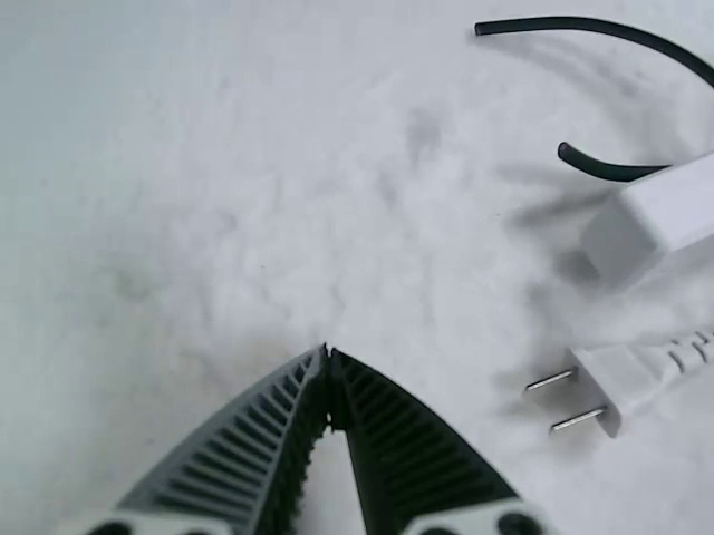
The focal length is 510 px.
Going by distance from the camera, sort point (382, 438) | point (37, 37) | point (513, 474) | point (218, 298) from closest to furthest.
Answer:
point (382, 438), point (513, 474), point (218, 298), point (37, 37)

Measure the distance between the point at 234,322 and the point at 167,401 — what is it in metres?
0.028

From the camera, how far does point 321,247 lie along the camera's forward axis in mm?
147

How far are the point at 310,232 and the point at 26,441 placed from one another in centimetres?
10.1

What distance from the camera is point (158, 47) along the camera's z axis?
17.5cm

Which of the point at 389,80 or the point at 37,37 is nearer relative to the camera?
the point at 389,80

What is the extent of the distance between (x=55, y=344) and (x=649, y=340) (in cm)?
16.6

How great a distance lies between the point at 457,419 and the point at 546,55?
110mm

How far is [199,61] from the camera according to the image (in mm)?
171

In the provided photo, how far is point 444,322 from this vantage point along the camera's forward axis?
13.7cm

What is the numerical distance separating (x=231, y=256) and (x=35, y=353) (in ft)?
0.216

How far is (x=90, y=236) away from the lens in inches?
6.29

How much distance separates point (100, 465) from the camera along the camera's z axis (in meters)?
0.140

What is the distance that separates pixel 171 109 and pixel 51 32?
61 mm

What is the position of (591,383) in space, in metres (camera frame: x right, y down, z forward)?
(0.059, 0.029, 0.122)

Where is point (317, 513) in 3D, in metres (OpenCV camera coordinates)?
(-0.008, 0.064, 0.129)

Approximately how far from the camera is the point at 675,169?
11.4 centimetres

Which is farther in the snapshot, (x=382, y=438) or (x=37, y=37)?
(x=37, y=37)

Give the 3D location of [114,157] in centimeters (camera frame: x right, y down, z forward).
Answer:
(-7.6, -3.4, 16.6)

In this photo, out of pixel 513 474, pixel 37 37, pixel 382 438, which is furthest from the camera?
pixel 37 37

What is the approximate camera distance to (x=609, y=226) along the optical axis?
4.88 inches

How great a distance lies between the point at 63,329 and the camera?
0.153 m
